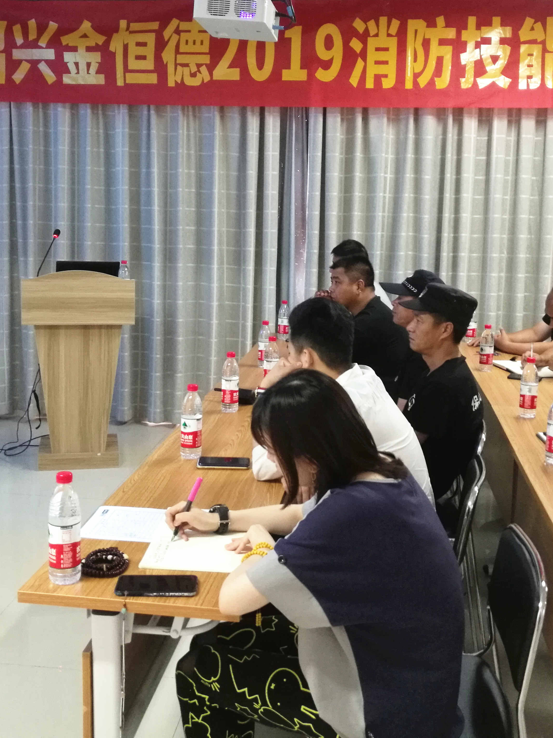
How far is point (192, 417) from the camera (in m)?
2.692
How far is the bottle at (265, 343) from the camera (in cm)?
425.5
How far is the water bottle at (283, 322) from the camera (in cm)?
509.4
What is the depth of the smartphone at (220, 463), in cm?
266.2
